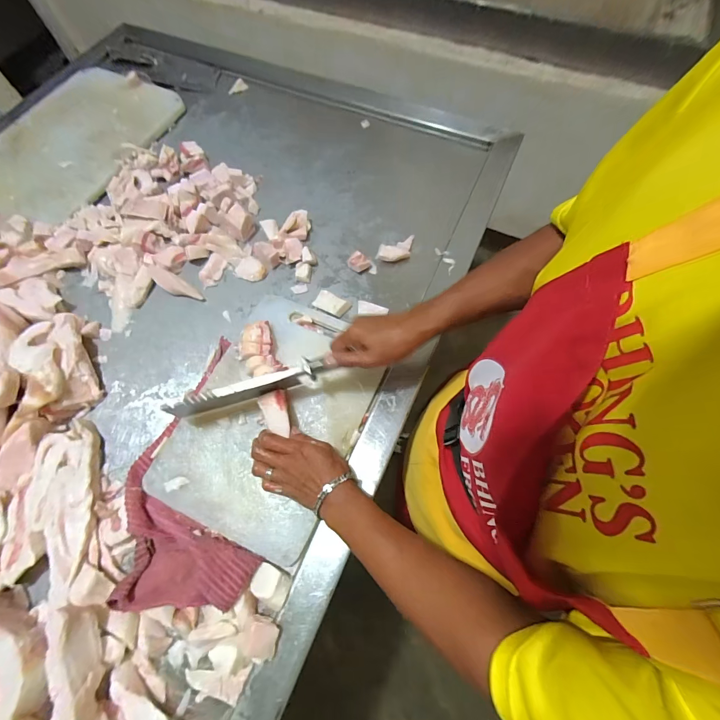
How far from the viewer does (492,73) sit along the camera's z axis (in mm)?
1001

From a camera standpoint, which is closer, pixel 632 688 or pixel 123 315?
pixel 632 688

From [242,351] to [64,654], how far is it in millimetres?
375

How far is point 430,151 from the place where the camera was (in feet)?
2.416

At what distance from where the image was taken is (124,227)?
611 mm

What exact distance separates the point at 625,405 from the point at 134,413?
0.580m

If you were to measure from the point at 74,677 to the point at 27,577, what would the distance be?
15.4cm

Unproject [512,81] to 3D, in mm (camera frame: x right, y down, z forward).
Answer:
(437, -800, 994)

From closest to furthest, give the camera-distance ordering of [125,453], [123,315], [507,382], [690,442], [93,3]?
[690,442], [507,382], [125,453], [123,315], [93,3]

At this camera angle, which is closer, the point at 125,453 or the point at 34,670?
the point at 34,670

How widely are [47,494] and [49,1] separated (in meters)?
1.796

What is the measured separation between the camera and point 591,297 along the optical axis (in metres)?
0.200

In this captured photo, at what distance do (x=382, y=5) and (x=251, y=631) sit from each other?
56.89 inches

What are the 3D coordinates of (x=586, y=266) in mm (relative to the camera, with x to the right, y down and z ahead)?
(141, -58, 215)

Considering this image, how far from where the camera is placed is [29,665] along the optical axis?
349mm

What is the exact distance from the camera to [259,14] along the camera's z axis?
100.7 cm

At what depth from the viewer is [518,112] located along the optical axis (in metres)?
1.095

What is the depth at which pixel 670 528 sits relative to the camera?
14.9 centimetres

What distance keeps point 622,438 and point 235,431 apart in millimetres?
448

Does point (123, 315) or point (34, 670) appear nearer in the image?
point (34, 670)

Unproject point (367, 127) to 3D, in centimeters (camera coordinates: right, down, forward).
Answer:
(1.6, -49.7, 74.5)

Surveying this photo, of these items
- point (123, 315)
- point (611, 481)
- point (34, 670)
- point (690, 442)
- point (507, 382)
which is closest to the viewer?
point (690, 442)

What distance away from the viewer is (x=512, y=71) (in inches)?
39.08
